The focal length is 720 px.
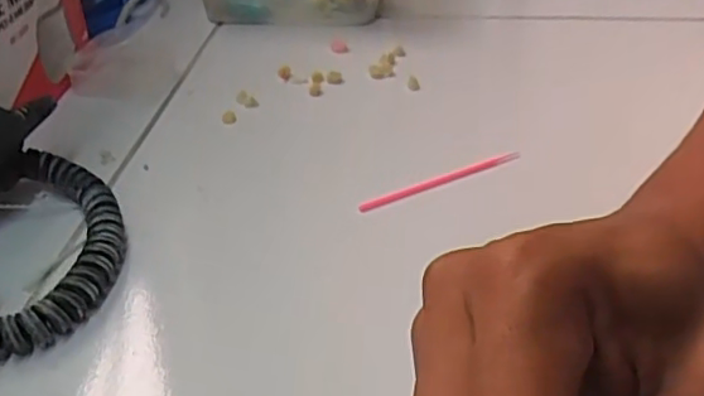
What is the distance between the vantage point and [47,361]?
272mm

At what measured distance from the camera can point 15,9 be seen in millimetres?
386

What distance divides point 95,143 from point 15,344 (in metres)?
0.22

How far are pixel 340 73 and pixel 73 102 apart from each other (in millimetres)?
171

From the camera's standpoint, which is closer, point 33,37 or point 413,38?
point 33,37

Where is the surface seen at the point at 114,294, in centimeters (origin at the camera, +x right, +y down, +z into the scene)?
(-9.8, 4.0, 29.5)

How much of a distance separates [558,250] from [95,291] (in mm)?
189

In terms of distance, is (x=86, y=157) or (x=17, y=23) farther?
(x=86, y=157)

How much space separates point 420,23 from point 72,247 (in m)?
0.34

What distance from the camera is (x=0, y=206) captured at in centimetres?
33.4

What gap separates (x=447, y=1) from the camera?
619mm

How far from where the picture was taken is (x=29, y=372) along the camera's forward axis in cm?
26.7

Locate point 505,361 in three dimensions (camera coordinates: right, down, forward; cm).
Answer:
(3.5, 3.7, 16.9)

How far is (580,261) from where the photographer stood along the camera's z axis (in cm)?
18.3

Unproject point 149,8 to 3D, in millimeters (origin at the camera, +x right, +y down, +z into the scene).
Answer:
(-171, -160, 598)

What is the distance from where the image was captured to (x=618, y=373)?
0.624 feet

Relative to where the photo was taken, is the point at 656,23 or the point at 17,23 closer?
the point at 17,23

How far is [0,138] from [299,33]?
27.0 centimetres

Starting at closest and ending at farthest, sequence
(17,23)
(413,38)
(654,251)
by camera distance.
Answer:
(654,251)
(17,23)
(413,38)

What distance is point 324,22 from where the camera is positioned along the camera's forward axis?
21.69 inches

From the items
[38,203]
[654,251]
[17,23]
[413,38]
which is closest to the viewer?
[654,251]

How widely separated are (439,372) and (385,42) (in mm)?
356

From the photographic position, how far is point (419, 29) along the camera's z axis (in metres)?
0.54
